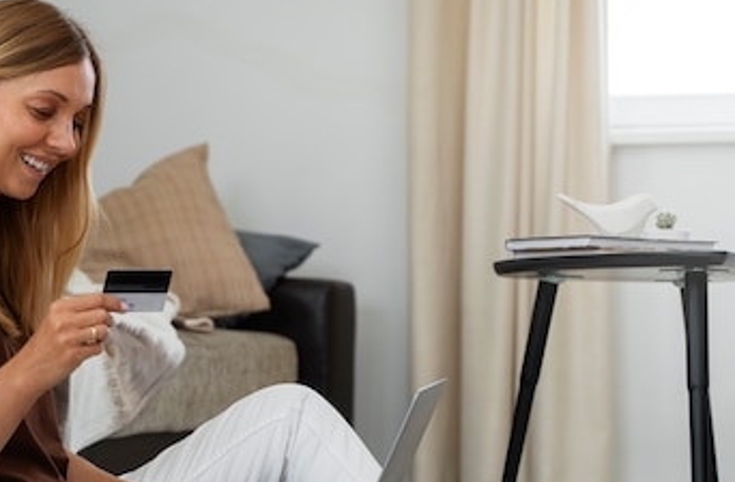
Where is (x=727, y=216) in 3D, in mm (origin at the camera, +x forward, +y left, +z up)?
(3217, -809, 56)

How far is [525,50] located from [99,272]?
42.6 inches

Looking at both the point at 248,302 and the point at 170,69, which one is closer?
the point at 248,302

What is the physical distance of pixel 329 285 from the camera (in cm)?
319

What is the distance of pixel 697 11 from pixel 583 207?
1.09 m

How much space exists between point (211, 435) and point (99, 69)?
0.48m

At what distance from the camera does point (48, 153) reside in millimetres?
1581

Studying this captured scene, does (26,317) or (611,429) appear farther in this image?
(611,429)

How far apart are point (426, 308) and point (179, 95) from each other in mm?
869

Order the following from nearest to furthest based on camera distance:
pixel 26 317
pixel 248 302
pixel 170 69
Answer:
pixel 26 317
pixel 248 302
pixel 170 69

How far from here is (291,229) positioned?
353 centimetres

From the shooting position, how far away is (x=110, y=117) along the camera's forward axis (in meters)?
3.68

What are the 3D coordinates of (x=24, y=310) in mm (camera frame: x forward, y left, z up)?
(1645, 394, -80)

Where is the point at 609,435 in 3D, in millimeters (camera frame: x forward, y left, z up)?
(3170, -535, -431)

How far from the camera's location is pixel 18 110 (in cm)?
155

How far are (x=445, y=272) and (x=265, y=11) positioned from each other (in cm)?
81

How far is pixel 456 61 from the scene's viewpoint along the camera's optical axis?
10.9ft

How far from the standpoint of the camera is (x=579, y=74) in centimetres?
324

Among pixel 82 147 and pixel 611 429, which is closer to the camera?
pixel 82 147

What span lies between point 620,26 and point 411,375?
956 millimetres

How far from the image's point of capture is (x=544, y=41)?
3229 millimetres

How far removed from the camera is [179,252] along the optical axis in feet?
10.0

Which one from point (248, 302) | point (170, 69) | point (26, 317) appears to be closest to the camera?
point (26, 317)
